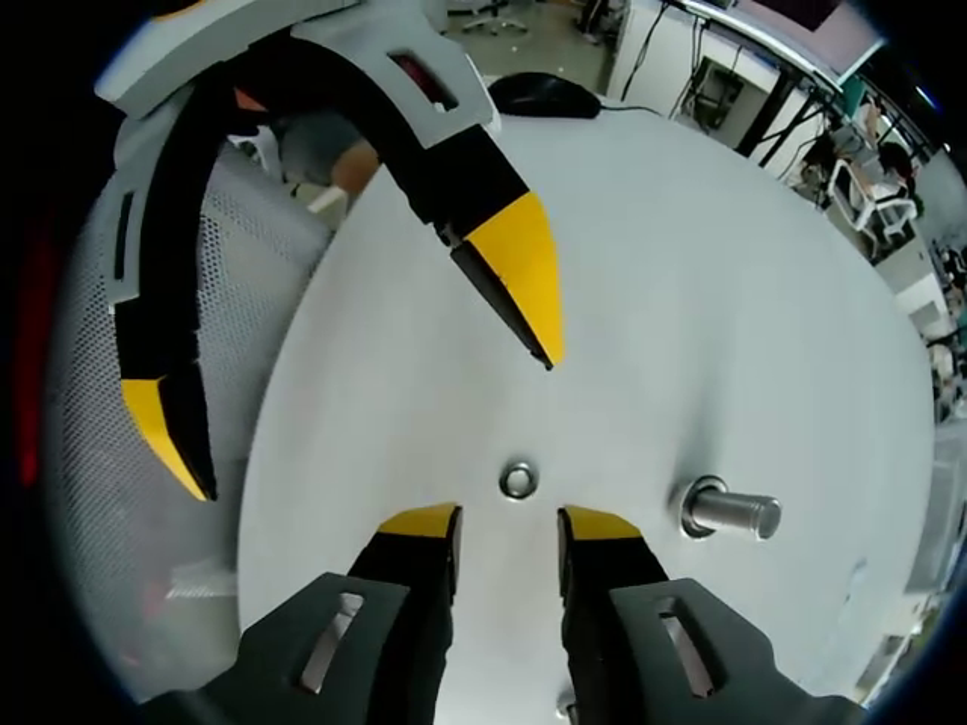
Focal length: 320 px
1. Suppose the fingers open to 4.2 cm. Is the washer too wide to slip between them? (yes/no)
no
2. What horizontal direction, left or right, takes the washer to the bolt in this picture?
right
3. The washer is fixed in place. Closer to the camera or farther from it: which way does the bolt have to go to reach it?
farther
